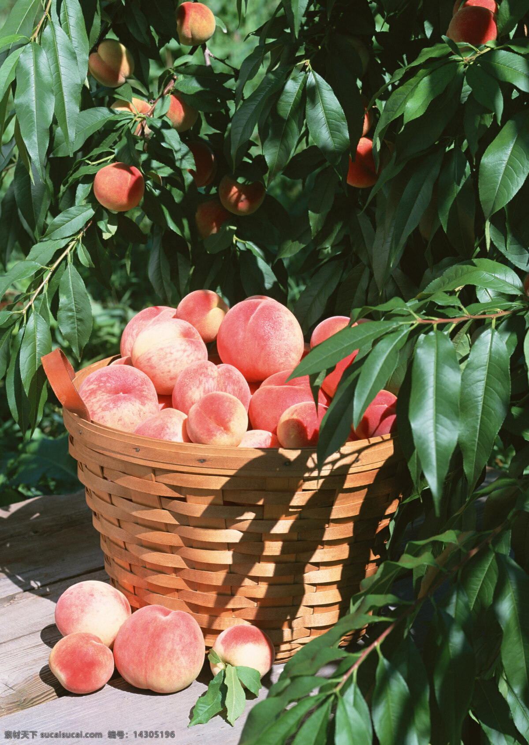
Which one is more distant from the lens: the woven wicker basket or the twig at x=418, y=603?
the woven wicker basket
Looking at the picture, what's the actual width of the peach at x=159, y=649?
about 0.079 meters
How wide should I open the fingers to get around the green leaf at x=435, y=407?
about 0.033 meters
What's the minimum gripper opening that fits around the basket handle?
about 0.024 meters
farther from camera: the green leaf at x=435, y=407 or the peach at x=159, y=649?
the peach
